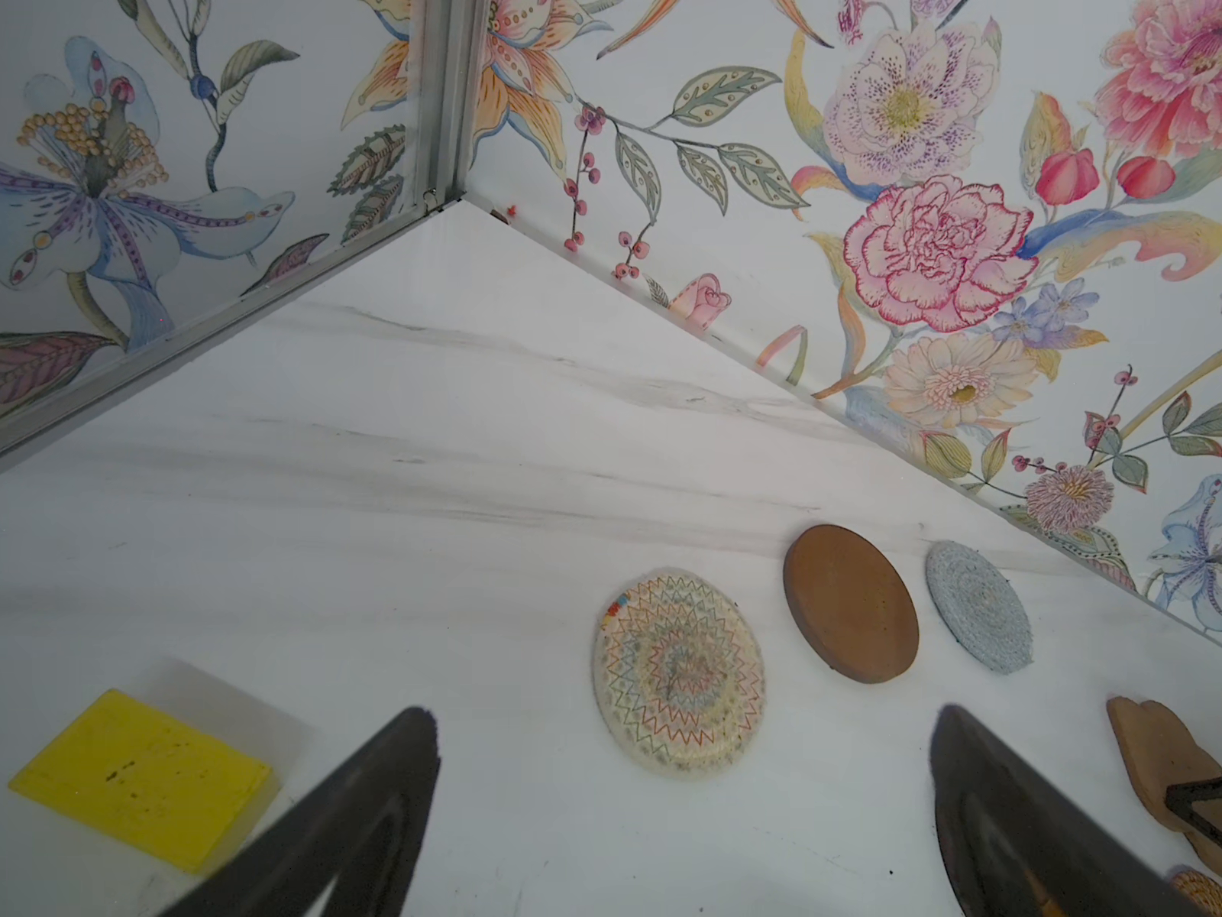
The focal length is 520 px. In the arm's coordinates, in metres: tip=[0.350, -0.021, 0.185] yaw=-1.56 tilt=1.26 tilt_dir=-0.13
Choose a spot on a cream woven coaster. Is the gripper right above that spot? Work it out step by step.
Cream woven coaster: at (677, 671)
Going straight down, the gripper lands at: (510, 866)
Error right in the image ≈ 0.072 m
Error up in the image ≈ 0.084 m
Image right, in the arm's axes = (cos(yaw), sin(yaw)) = (cos(-1.56), sin(-1.56)) = (0.011, -1.000)
Image up, in the arm's axes = (-sin(yaw), cos(yaw)) = (1.000, 0.011)
Move = error right × image right + error up × image up = 0.072 × (0.011, -1.000) + 0.084 × (1.000, 0.011) = (0.085, -0.071) m
Target = tip + move = (0.350, -0.021) + (0.085, -0.071) = (0.435, -0.092) m
Length of the move = √(0.085² + (-0.071)²) = 0.111 m
Lined up (within 0.02 m)? 0.111 ≥ 0.02, so no
